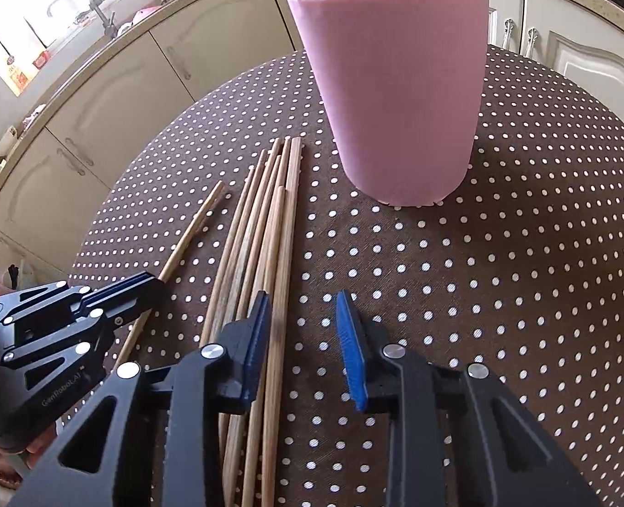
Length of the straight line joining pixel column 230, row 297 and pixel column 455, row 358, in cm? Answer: 10.8
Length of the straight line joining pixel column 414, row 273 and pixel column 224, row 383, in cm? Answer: 9.1
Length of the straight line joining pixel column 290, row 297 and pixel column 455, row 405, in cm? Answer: 8.7
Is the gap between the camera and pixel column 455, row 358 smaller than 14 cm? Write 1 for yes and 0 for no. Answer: 1
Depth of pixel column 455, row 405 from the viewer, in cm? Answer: 6.4
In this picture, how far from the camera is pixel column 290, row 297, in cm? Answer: 13.1
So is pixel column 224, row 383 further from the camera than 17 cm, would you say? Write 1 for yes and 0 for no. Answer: 0
